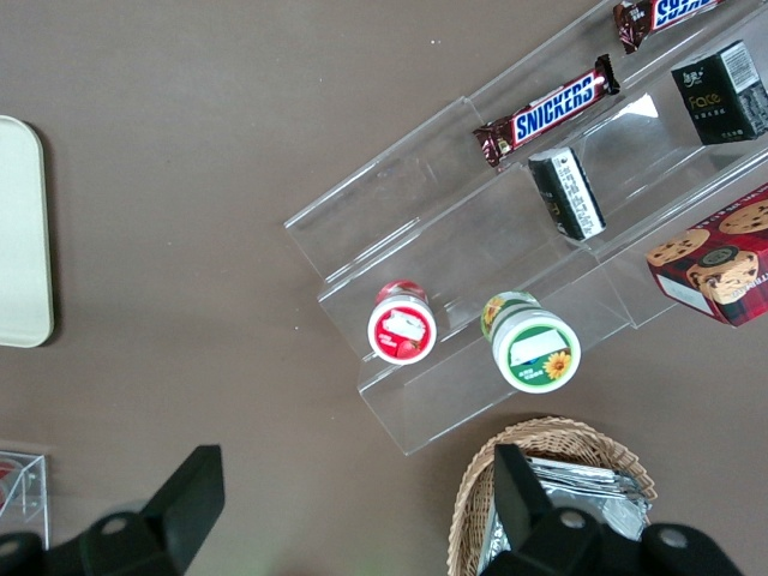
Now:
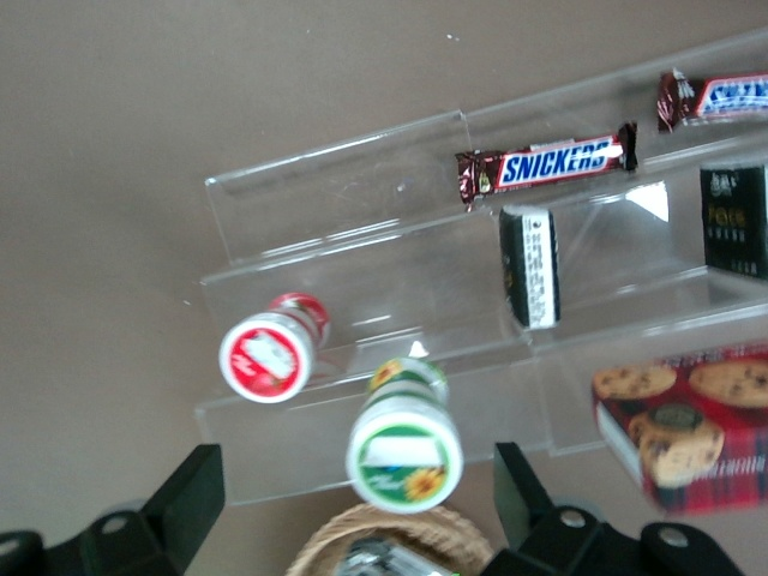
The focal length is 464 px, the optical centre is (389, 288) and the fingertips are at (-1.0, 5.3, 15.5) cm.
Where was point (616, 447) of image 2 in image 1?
[682, 295]
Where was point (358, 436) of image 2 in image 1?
[501, 348]
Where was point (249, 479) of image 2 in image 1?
[412, 430]
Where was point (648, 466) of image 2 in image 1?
[710, 294]
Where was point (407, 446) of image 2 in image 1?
[538, 341]
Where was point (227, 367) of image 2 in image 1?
[376, 347]
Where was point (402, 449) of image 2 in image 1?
[535, 345]
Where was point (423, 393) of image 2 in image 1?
[530, 306]
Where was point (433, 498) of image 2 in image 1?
[566, 375]
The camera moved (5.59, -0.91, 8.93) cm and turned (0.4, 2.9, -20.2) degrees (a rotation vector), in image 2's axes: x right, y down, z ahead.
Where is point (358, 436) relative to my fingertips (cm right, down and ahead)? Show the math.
Match in image 1: (501, 348)
Lens distortion: small
With the camera's turn undone = (501, 348) rotated by (-0.4, -2.9, 20.2) degrees = (449, 381)
Parallax in x = 449 − 358 = 91 px
Pixels from centre = 449 − 389 = 60 px
Depth = (focal length × move right − pixels from centre × move ahead) / parallax = (464 × 5.59 − 60 × 8.93) / 91 = (2593.76 − 535.8) / 91 = 2057.96 / 91 = 22.6 cm
Right of the camera = (x − centre x) × depth / focal length = (358 − 389) × 22.6 / 464 = -1.5 cm
Down from the camera = (y − centre y) × depth / focal length = (436 − 288) × 22.6 / 464 = 7.2 cm
From the fingertips = (right, down, depth) − fingertips = (-1.5, 7.2, 22.6) − (-1.0, 5.3, 15.5) = (-0.5, 1.9, 7.1) cm
Between the fingers? no
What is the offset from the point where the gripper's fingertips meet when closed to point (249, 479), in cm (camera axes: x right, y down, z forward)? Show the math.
Match in image 1: (412, 430)
Lens distortion: small
With the camera's turn undone = (412, 430) rotated by (-0.4, -2.9, 20.2) degrees = (338, 429)
Parallax in x = 338 − 249 = 89 px
Pixels from centre = 338 − 389 = -51 px
Depth = (focal length × move right − pixels from centre × move ahead) / parallax = (464 × 5.59 − (-51) × 8.93) / 89 = (2593.76 − (-455.43)) / 89 = 3049.19 / 89 = 34.3 cm
Right of the camera = (x − centre x) × depth / focal length = (249 − 389) × 34.3 / 464 = -10.3 cm
Down from the camera = (y − centre y) × depth / focal length = (479 − 288) × 34.3 / 464 = 14.1 cm
From the fingertips = (right, down, depth) − fingertips = (-10.3, 14.1, 34.3) − (-1.0, 5.3, 15.5) = (-9.3, 8.8, 18.8) cm
Between the fingers? no
